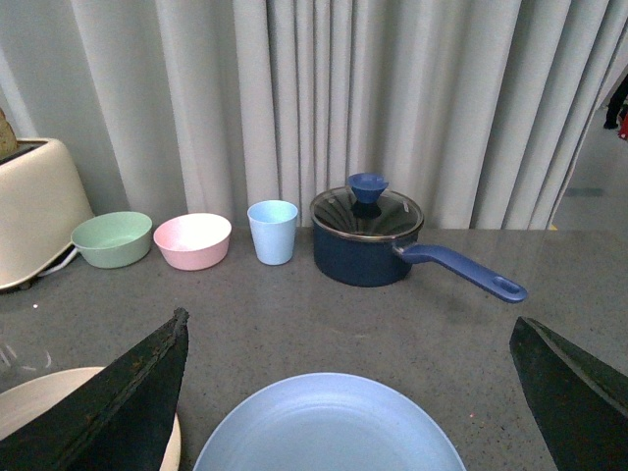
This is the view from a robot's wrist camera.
[request] The spot at pixel (164, 49) or the spot at pixel (132, 230), farther from camera?
[reply] The spot at pixel (132, 230) is the farther one.
[request] How much is the distance from the spot at pixel (173, 25) to the spot at pixel (132, 230)? Answer in metres.
[reply] ~0.335 m
[request] Of the spot at pixel (330, 295) and the spot at pixel (463, 213), is the latter farther from the camera?
[reply] yep
[request] need distance the spot at pixel (164, 49) to the spot at pixel (197, 130)
Answer in metres.
[reply] The distance is about 0.121 m.
[request] Find which of the spot at pixel (173, 25) and the spot at pixel (184, 422) lies farther from the camera.
[reply] The spot at pixel (173, 25) is further.
[request] please estimate depth for the spot at pixel (197, 130)
Answer in metres.
[reply] Roughly 0.619 m from the viewpoint.
